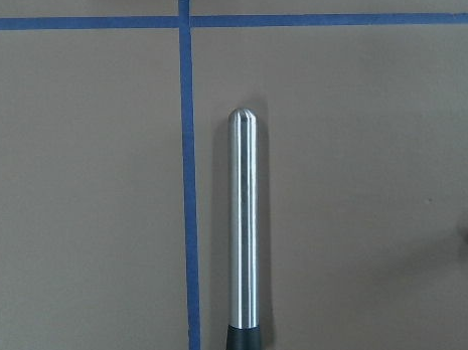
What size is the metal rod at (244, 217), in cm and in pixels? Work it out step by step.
Physical span ~ 17.3 cm
Opposite edges: (244, 109), (244, 328)
Apparent span = 328 - 109 = 219 px
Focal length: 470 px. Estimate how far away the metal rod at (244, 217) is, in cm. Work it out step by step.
Depth = focal length * physical span / apparent span = 470 * 17.3 / 219 = 37.1 cm
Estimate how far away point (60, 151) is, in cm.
37.8
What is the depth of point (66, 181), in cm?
37.7
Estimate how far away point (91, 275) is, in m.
0.377
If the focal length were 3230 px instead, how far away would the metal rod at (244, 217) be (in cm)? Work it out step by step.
Depth = focal length * physical span / apparent span = 3230 * 17.3 / 219 = 255.2 cm
